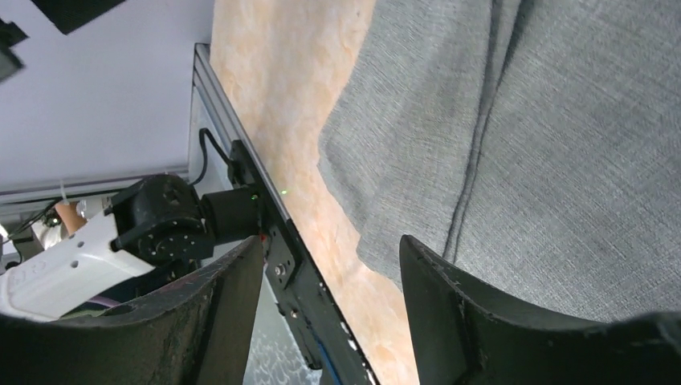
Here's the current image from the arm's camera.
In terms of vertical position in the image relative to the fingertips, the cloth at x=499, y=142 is further up.
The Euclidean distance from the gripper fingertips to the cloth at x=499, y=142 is 9.6 cm.
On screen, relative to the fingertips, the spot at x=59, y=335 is lower.
